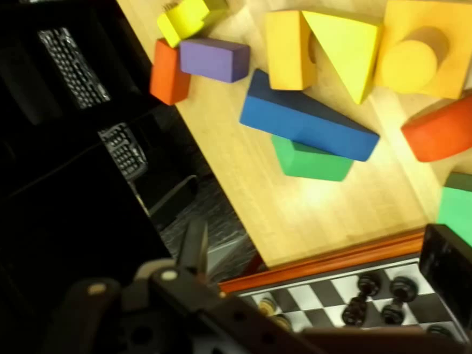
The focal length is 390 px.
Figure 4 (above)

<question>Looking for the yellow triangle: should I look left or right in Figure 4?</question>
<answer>Right.</answer>
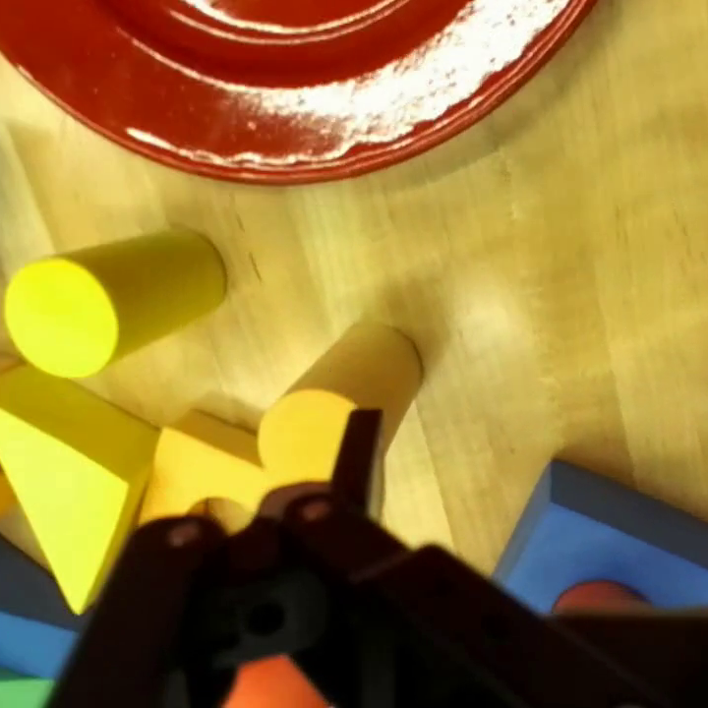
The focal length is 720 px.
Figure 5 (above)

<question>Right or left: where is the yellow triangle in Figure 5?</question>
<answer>Left.</answer>
